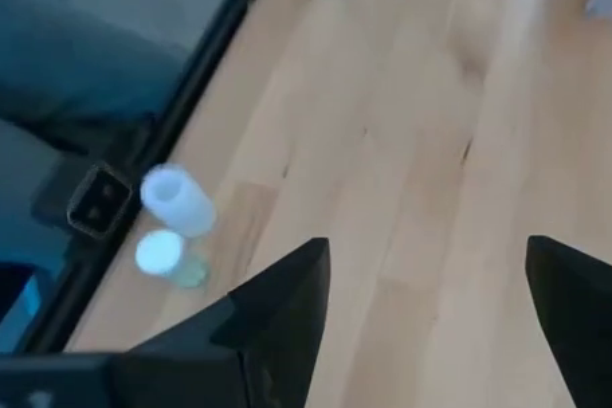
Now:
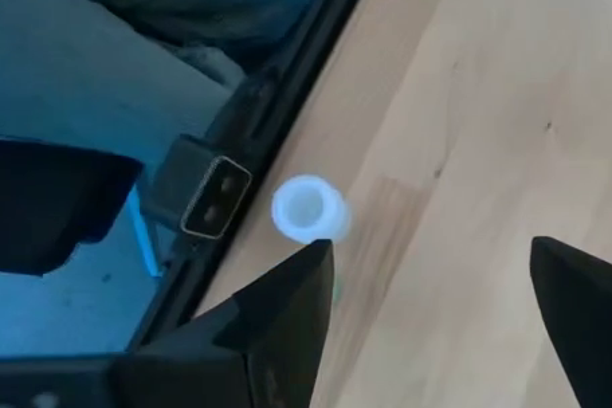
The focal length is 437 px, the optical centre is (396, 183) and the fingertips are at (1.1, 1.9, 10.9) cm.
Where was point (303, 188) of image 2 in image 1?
[168, 174]
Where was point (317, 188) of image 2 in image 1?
[175, 174]
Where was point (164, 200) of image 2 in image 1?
[52, 200]
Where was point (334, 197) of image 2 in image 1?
[192, 186]
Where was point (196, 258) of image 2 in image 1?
[86, 260]
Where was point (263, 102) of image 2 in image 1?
[143, 136]
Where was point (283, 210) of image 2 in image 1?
[150, 188]
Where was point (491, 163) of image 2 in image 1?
[324, 162]
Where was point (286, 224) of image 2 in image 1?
[152, 199]
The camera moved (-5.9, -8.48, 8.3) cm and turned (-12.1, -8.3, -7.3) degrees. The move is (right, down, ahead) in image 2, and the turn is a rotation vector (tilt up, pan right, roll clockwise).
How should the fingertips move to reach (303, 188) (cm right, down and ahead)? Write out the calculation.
Match in image 1: (168, 174)
Lens distortion: small
With the camera's turn undone = (168, 174) rotated by (12.1, 8.3, 7.3) degrees = (246, 59)
Disparity in y = 59 - 188 = -129 px
Pixels from centre = 59 - 183 = -124 px
Depth = (focal length × move down - pixels from centre × move ahead) / disparity = (437 × (-8.48) - (-124) × 8.3) / (-129) = (-3705.76 - (-1029.2)) / (-129) = -2676.56 / (-129) = 20.7 cm
Right of the camera = (x - centre x) × depth / focal length = (303 - 396) × 20.7 / 437 = -4.4 cm
Down from the camera = (y - centre y) × depth / focal length = (188 - 183) × 20.7 / 437 = 0.2 cm
Offset = (right, down, depth) - fingertips = (-4.4, 0.2, 20.7) - (1.1, 1.9, 10.9) = (-5.5, -1.7, 9.8) cm
Would the fingertips close on that exact spot? no
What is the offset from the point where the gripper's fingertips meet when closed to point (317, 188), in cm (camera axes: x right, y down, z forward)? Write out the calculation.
Match in image 1: (175, 174)
Lens distortion: small
With the camera's turn undone = (175, 174) rotated by (12.1, 8.3, 7.3) degrees = (252, 60)
Disparity in y = 60 - 188 = -128 px
Pixels from centre = 60 - 183 = -123 px
Depth = (focal length × move down - pixels from centre × move ahead) / disparity = (437 × (-8.48) - (-123) × 8.3) / (-128) = (-3705.76 - (-1020.9)) / (-128) = -2684.86 / (-128) = 21.0 cm
Right of the camera = (x - centre x) × depth / focal length = (317 - 396) × 21.0 / 437 = -3.8 cm
Down from the camera = (y - centre y) × depth / focal length = (188 - 183) × 21.0 / 437 = 0.2 cm
Offset = (right, down, depth) - fingertips = (-3.8, 0.2, 21.0) - (1.1, 1.9, 10.9) = (-4.9, -1.7, 10.1) cm
Would the fingertips close on that exact spot? no
